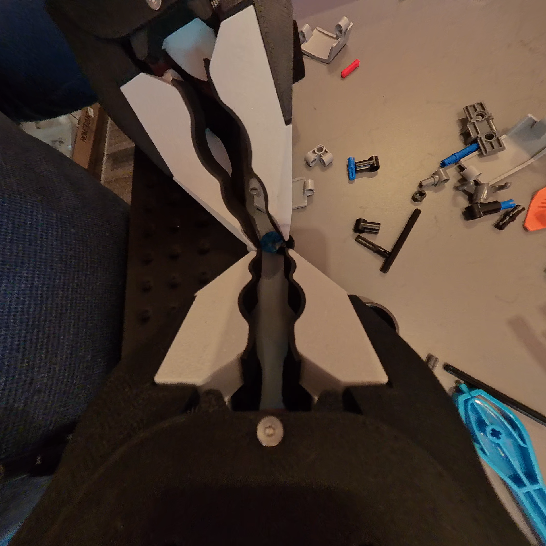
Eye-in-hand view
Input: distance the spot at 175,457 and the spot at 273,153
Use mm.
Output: 118
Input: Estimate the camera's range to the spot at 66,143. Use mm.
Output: 1722
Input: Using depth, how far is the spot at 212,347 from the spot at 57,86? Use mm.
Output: 278
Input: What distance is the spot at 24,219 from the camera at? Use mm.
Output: 123
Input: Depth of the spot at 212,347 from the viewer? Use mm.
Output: 72
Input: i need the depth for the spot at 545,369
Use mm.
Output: 119
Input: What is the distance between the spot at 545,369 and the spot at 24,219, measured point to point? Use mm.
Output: 287
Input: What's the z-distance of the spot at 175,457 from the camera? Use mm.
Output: 45
